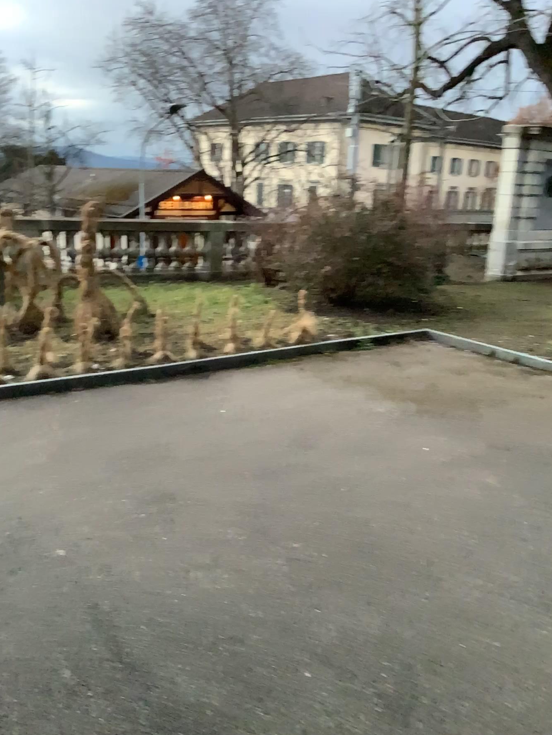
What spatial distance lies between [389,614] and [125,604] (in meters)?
0.99

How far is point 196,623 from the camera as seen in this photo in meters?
2.39

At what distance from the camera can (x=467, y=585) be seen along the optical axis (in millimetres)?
2692

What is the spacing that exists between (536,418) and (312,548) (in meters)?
2.46

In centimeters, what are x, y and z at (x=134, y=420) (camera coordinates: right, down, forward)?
(-93, 35, 435)

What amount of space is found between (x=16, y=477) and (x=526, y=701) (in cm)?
258

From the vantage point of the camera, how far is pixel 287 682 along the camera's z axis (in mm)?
2133

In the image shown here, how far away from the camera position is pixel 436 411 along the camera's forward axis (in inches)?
187

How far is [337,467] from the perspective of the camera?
3762mm

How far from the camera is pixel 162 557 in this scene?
2793 mm

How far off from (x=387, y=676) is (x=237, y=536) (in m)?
1.00

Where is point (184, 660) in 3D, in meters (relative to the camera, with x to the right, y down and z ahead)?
(-0.30, 0.97, 2.20)

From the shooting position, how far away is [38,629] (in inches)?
91.0

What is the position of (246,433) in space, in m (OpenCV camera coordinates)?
(-0.19, 0.42, 4.22)

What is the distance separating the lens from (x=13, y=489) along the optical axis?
3331 mm

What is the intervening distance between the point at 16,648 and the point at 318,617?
41.2 inches

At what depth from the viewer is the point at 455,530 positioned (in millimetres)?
3122

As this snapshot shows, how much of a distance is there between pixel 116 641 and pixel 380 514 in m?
1.45
